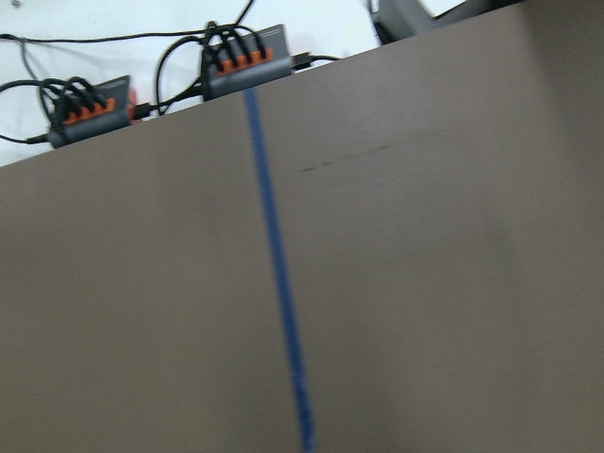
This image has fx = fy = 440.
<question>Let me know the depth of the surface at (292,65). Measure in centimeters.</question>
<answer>40 centimeters</answer>
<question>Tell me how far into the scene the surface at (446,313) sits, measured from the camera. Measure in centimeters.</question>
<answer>29 centimeters</answer>
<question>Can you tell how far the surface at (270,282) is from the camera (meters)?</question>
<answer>0.32 meters</answer>
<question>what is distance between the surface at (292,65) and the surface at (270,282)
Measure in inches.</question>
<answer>8 inches</answer>
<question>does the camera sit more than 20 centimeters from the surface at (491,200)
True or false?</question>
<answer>True</answer>
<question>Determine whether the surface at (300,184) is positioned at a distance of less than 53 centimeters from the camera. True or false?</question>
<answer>True</answer>
